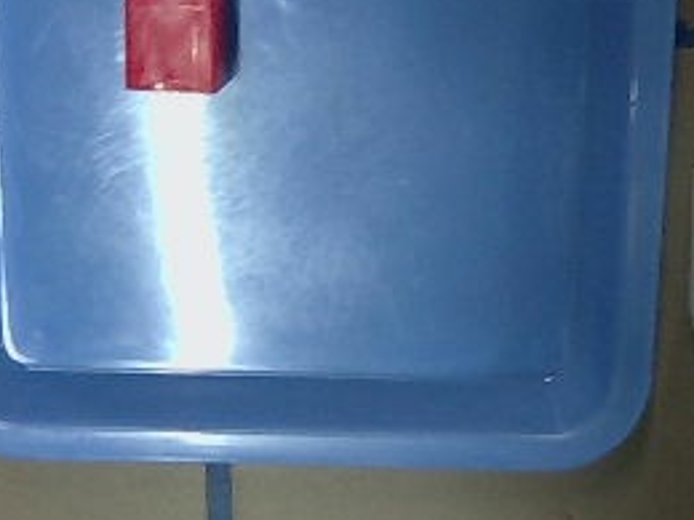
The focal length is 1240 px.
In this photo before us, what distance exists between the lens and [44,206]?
18.11 inches

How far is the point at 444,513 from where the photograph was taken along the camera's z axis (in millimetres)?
493

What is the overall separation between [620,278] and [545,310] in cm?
3.7

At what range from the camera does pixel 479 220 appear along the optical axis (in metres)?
0.459

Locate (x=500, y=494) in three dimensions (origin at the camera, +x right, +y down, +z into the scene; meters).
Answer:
(0.060, 0.092, 0.490)

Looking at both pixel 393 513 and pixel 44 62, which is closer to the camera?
pixel 44 62

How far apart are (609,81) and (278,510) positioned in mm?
210

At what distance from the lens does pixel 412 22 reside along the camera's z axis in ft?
1.445

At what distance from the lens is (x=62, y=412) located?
0.463 metres

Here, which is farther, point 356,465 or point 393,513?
point 393,513

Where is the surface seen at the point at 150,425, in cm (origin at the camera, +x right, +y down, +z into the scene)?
(-7.2, 6.1, 46.0)

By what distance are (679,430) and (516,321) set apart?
7.9 centimetres

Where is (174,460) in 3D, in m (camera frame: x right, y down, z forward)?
(-0.063, 0.073, 0.459)

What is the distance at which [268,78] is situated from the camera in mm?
447

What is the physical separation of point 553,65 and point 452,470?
16.3cm

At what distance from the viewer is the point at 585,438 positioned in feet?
1.496

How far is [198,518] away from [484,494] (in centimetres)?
11.3

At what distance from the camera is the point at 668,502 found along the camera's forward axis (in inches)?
19.33

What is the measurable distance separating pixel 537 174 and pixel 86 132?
166 mm

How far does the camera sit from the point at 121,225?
462 mm
